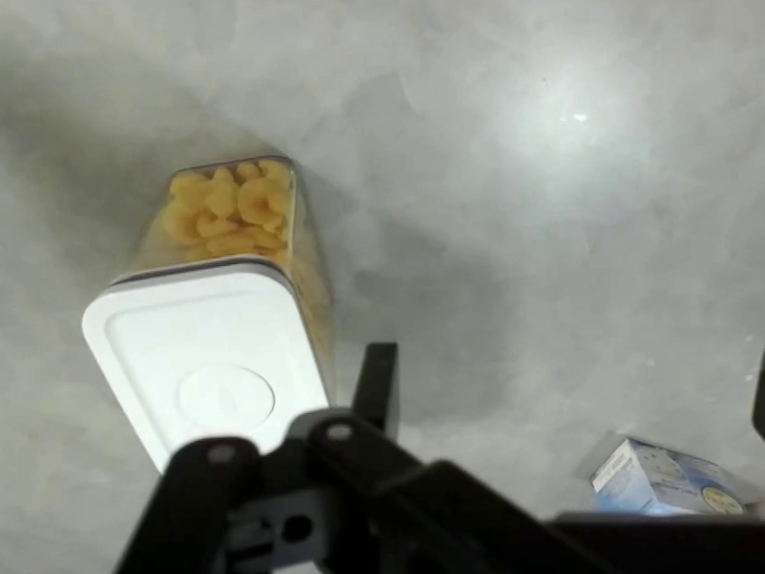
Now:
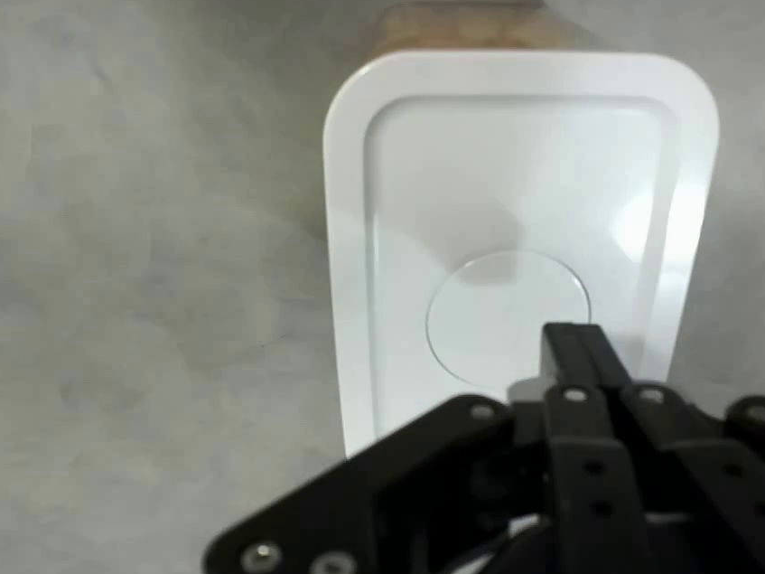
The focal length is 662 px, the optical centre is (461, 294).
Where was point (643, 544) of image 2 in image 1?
on the gripper
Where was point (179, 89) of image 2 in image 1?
[48, 238]
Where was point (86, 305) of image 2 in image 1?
[27, 379]
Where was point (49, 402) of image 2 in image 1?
[20, 444]
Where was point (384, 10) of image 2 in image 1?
[170, 170]
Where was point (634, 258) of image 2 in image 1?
[284, 356]
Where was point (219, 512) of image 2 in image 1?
hidden
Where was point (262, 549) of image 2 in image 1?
on the gripper
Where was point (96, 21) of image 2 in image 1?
out of view
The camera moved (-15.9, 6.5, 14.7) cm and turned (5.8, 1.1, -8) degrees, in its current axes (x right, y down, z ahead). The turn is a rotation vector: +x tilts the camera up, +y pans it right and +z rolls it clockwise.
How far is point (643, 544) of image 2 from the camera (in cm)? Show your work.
In image 1: it moves with the camera, so can't triangulate
Estimated depth: about 8.0 cm
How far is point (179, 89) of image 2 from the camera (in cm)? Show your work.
In image 1: (48, 238)
Lens distortion: small
With the camera's turn undone = (48, 238) rotated by (-5.8, -1.1, 8) degrees = (41, 247)
Disparity in y = 247 - 89 = 158 px
Pixels from centre = 247 - 294 = -47 px
Depth = (focal length * move down - pixels from centre * move ahead) / disparity = (662 * 6.5 - (-47) * 14.7) / 158 = (4303 - (-690.9)) / 158 = 4993.9 / 158 = 31.6 cm
